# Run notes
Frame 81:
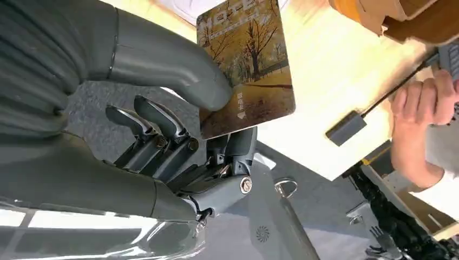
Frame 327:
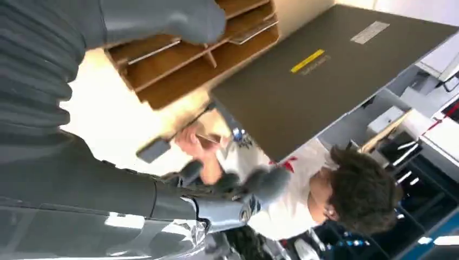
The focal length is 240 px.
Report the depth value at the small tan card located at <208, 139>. 0.57 m.
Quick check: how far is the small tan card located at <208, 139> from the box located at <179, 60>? 0.30 m.
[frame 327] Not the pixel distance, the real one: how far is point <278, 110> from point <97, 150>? 0.36 m.
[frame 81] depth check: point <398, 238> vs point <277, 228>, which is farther Point <398, 238>.
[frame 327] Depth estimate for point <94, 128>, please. 0.41 m.
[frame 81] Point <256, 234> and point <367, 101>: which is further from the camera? Point <256, 234>.
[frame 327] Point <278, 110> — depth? 0.40 m.
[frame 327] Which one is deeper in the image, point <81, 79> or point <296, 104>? Point <296, 104>.
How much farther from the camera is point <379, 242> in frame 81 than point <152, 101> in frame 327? 1.32 m.
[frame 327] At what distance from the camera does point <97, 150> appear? 0.46 m.
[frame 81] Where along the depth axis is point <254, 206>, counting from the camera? 1.46 m.
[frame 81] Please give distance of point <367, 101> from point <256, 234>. 1.19 m.
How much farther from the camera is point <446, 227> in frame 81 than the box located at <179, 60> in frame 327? 1.58 m.
